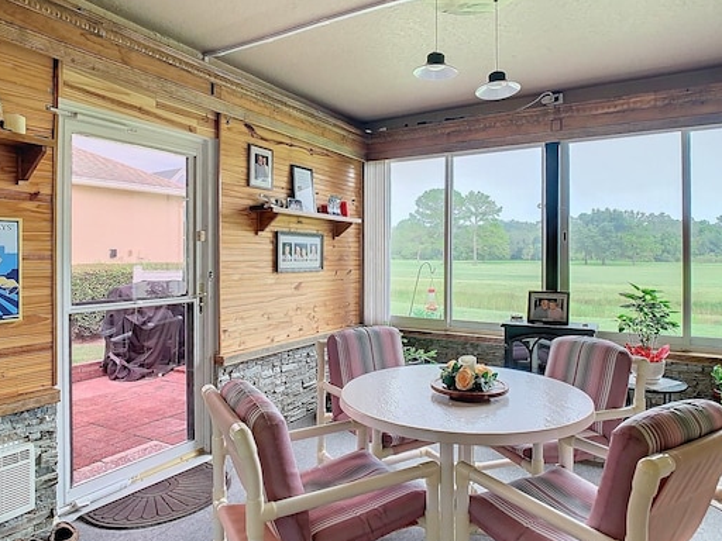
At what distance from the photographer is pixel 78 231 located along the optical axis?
2.66 meters

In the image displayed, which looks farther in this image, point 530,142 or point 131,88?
point 530,142

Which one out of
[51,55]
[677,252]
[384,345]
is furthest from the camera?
[677,252]

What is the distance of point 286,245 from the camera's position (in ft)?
13.1

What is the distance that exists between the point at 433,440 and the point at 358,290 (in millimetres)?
3240

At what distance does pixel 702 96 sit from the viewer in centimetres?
338

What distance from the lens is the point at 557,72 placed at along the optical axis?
3510 millimetres

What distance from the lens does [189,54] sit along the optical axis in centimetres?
309

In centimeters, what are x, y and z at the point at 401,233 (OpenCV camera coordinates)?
(41, -38, 486)

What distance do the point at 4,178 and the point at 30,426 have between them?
3.85ft

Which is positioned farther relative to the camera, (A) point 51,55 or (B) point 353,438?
(B) point 353,438

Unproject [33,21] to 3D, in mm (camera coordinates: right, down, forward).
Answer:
(-1563, -1189, 2353)

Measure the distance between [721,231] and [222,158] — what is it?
3.65m

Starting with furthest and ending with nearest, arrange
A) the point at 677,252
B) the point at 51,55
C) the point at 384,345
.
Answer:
the point at 677,252 → the point at 384,345 → the point at 51,55

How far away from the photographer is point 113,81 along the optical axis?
2728 millimetres

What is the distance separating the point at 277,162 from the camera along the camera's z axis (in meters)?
3.90

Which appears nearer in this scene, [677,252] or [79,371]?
[79,371]

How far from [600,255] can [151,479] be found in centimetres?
364

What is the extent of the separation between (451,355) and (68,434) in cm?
298

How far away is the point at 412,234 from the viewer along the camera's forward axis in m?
4.80

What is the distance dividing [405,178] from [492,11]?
90.4 inches

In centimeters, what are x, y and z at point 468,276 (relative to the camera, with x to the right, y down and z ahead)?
(102, 6, 450)

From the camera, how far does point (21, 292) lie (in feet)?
7.65
